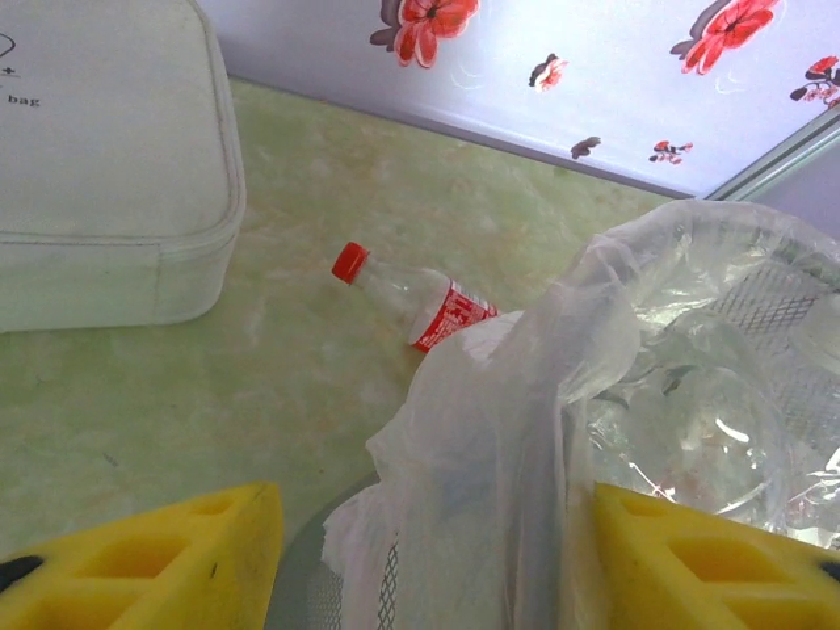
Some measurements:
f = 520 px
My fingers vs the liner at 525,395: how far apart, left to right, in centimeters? right by 1.8cm
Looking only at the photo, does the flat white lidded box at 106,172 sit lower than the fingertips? no
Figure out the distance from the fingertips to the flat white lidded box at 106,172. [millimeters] 270mm
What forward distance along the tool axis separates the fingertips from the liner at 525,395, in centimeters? 0.7cm
